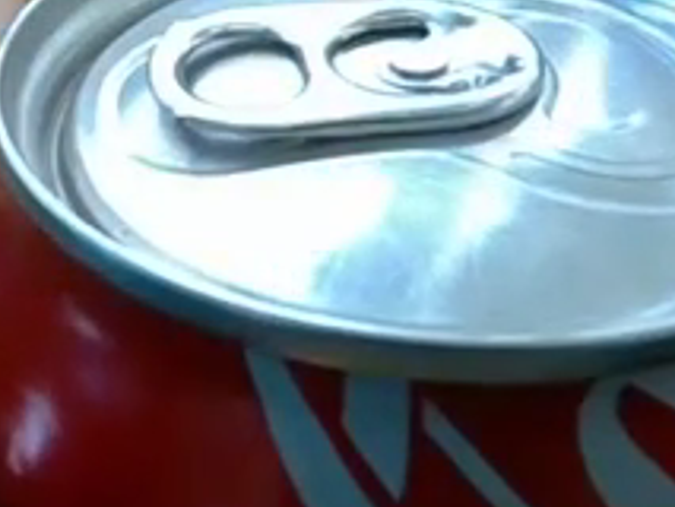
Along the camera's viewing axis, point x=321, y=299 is 2.6 inches out.
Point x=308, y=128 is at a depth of 3.0 inches.
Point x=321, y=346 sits 2.4 inches from the camera.
